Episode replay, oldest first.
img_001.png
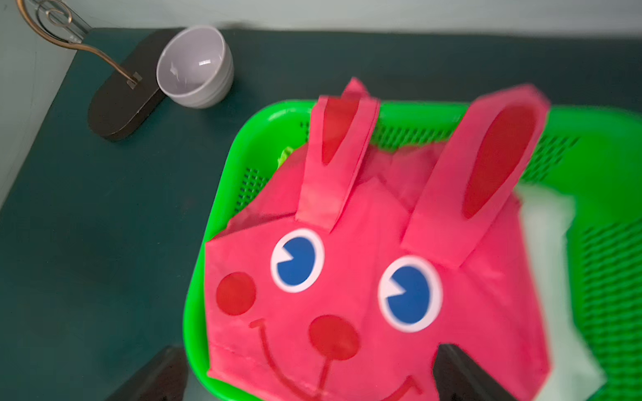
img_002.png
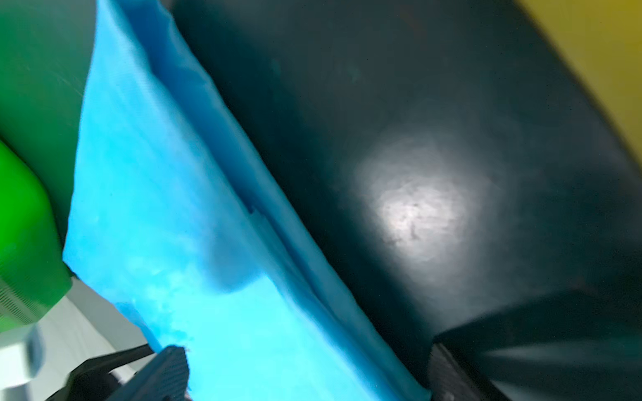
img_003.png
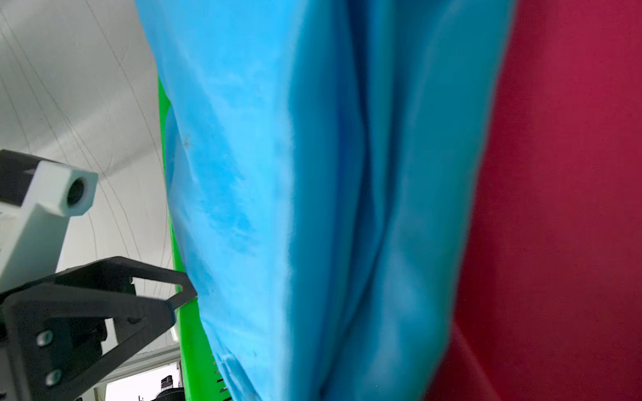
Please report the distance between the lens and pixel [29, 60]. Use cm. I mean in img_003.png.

35.0 cm

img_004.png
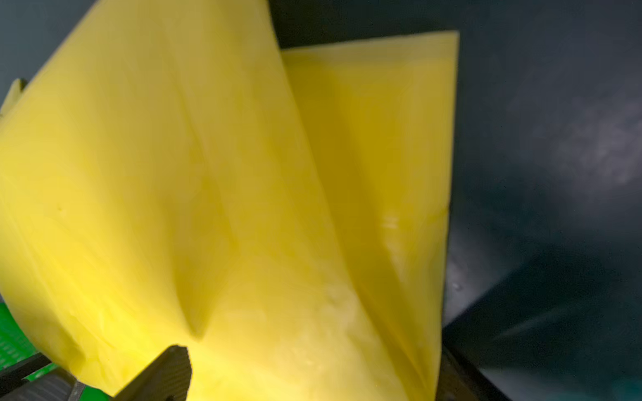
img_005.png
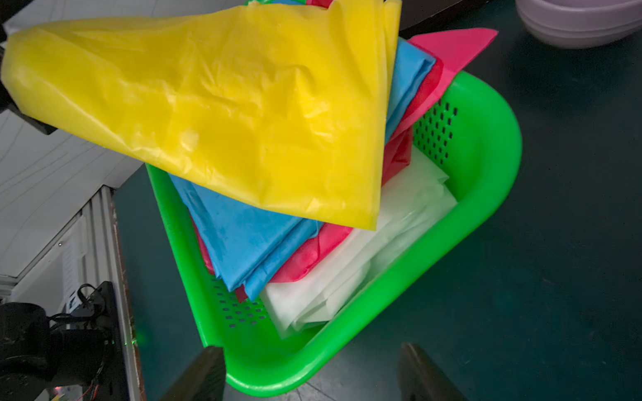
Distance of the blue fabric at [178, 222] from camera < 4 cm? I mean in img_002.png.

no

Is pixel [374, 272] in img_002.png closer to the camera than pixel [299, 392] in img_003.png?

no

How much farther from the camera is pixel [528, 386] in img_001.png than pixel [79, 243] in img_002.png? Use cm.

5.6 cm

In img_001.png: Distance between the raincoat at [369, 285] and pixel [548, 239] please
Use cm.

16.0 cm

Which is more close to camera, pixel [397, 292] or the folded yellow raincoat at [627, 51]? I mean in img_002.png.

the folded yellow raincoat at [627, 51]

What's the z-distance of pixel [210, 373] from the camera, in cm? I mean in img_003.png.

20.6 cm

